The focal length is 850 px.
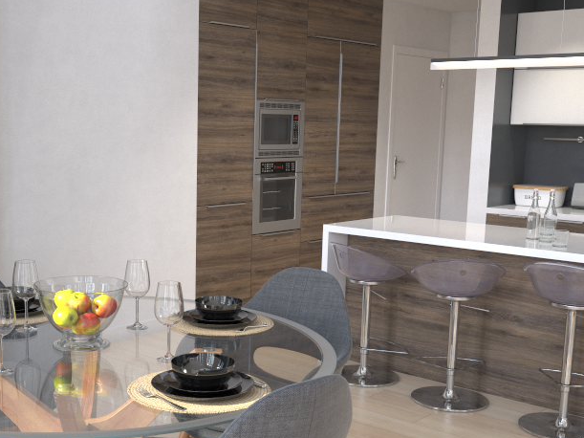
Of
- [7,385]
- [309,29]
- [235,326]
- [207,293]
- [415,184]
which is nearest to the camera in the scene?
[7,385]

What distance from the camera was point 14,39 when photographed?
4.65 meters

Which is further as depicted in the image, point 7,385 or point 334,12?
point 334,12

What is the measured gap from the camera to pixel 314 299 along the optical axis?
3.16m

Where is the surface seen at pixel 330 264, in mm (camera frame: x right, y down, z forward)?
(225, 271, 5070)

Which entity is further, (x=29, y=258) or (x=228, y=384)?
(x=29, y=258)

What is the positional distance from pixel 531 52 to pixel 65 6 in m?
3.38

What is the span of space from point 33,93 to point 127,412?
10.8 ft

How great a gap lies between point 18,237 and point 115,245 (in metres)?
0.73

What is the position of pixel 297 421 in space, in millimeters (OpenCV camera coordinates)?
(12, 431, 1795)

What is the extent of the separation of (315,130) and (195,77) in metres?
1.42

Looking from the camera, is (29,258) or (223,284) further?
(223,284)

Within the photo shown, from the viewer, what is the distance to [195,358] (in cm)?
215

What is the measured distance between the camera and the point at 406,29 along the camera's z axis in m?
7.81

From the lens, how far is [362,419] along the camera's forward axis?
4.18m

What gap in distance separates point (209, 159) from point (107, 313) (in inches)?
143

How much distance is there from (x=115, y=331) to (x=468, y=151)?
6254 mm

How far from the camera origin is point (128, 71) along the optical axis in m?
5.31

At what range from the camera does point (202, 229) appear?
5.96 meters

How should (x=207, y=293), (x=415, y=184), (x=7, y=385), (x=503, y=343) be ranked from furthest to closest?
(x=415, y=184)
(x=207, y=293)
(x=503, y=343)
(x=7, y=385)

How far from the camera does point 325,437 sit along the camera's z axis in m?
1.90

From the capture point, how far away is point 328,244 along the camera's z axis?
503 centimetres

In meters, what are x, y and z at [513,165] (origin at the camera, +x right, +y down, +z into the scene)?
(1.67, -0.40, 6.64)
